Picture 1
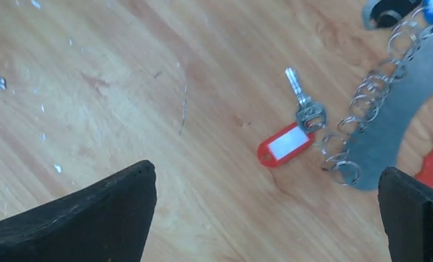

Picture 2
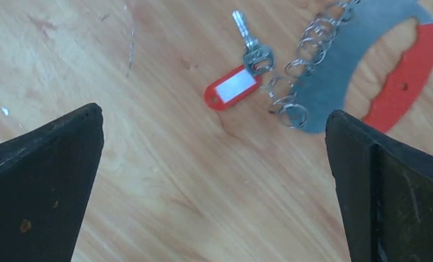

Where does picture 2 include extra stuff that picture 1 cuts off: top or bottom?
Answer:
bottom
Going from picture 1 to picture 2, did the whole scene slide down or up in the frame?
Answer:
up
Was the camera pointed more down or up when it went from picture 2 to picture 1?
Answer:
up
